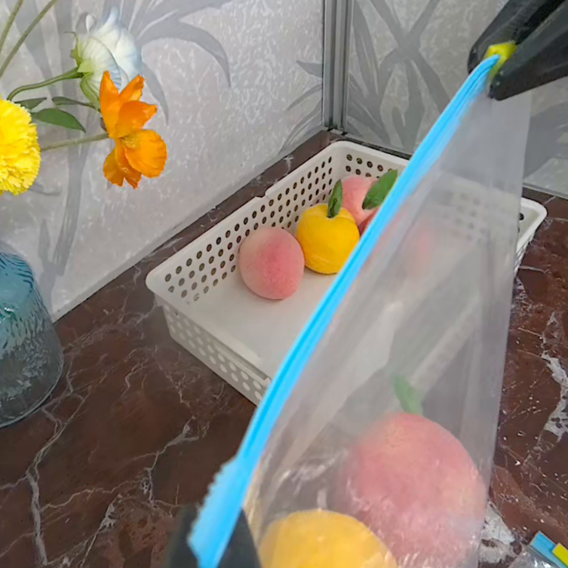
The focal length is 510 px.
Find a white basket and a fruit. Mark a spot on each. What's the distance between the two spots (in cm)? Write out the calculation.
White basket: pixel (211, 295), depth ≈ 57.7 cm
Fruit: pixel (271, 257), depth ≈ 54.2 cm
Gap across the image ≈ 7.6 cm
Depth gap = 57.7 - 54.2 = 3.5 cm
Total distance = sqrt(gap across the image^2 + depth gap^2) = sqrt(7.6^2 + 3.5^2) = 8.4 cm
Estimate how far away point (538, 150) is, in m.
0.74
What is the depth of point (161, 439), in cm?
46.0
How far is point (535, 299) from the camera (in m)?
0.54
